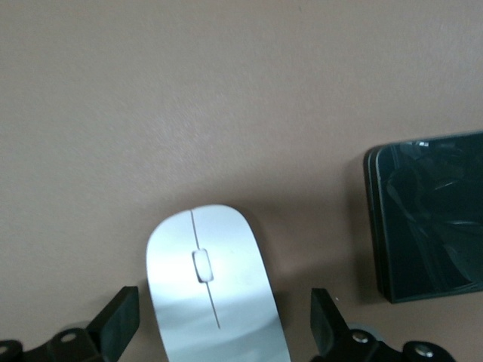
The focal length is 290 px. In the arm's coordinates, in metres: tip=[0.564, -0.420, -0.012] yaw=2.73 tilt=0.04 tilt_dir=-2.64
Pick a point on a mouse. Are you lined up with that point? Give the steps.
Mouse: pixel (214, 290)
Spot straight below the gripper: (225, 294)
Error right in the picture ≈ -0.004 m
Error up in the picture ≈ 0.015 m
Picture right, in the arm's axes = (cos(yaw), sin(yaw)) = (cos(2.73), sin(2.73)) = (-0.916, 0.400)
Picture up, in the arm's axes = (-sin(yaw), cos(yaw)) = (-0.400, -0.916)
Move = error right · picture right + error up · picture up = -0.004 · (-0.916, 0.400) + 0.015 · (-0.400, -0.916) = (-0.002, -0.015) m
New position = tip + move = (0.564, -0.420) + (-0.002, -0.015) = (0.562, -0.435) m
Length of the move = √((-0.002)² + (-0.015)²) = 0.015 m
Lined up (within 0.02 m)? 0.015 < 0.02, so yes
